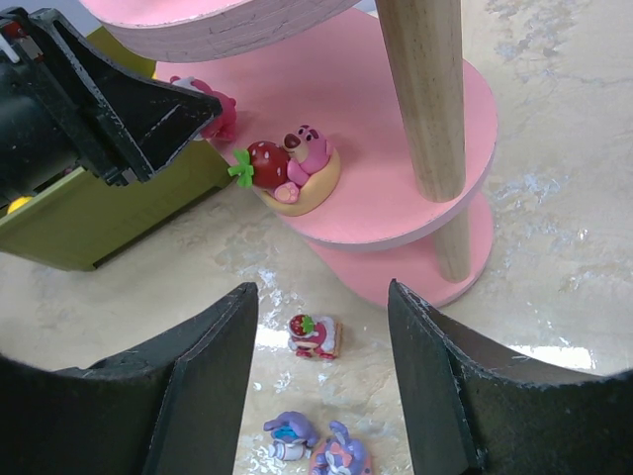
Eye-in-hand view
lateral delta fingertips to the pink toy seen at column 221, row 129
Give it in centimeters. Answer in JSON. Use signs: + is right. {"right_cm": -8.3}
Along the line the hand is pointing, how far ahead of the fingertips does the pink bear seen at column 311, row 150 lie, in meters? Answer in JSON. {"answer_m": 0.126}
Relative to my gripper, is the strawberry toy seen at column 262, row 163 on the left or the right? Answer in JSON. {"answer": "left"}
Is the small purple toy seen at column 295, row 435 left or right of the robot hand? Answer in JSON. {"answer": "left"}
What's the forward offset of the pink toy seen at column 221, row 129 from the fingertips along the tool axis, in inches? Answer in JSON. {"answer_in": 7.6}
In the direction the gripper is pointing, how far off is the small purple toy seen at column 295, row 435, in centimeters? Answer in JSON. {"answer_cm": 0.9}
